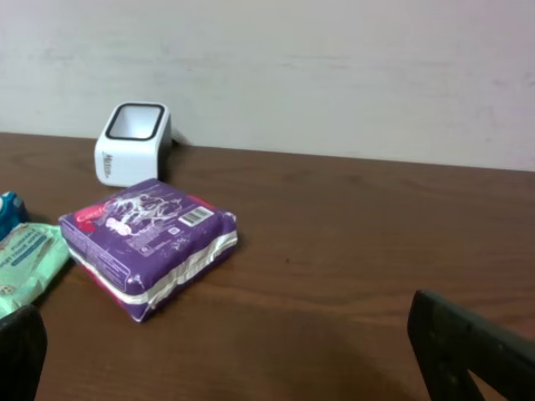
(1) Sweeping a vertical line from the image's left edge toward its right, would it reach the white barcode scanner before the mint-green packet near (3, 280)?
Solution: no
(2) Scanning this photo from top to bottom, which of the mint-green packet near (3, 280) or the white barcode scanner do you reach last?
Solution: the mint-green packet
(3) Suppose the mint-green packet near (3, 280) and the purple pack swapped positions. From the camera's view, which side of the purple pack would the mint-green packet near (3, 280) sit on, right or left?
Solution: right
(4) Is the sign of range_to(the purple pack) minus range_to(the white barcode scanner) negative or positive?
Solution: negative
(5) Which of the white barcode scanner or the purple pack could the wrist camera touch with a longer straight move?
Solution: the white barcode scanner
